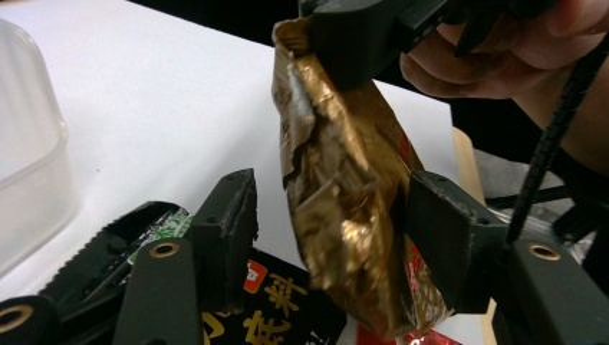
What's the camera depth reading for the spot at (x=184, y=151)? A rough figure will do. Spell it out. twenty-three centimetres
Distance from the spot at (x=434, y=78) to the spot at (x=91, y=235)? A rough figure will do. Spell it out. twenty centimetres
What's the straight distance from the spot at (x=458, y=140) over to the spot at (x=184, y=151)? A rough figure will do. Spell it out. twenty-nine centimetres
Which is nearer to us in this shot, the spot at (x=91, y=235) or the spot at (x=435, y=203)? the spot at (x=435, y=203)
